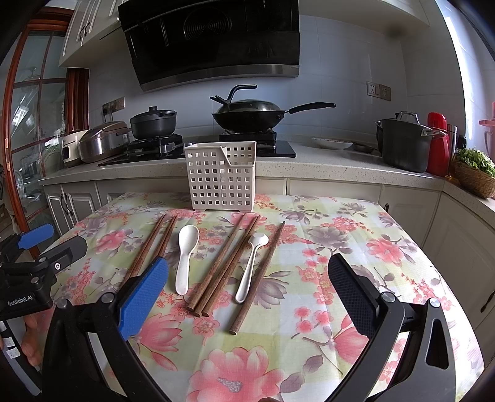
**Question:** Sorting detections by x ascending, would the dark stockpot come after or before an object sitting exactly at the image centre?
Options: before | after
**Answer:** after

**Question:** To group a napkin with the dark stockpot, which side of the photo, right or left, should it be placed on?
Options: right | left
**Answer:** right

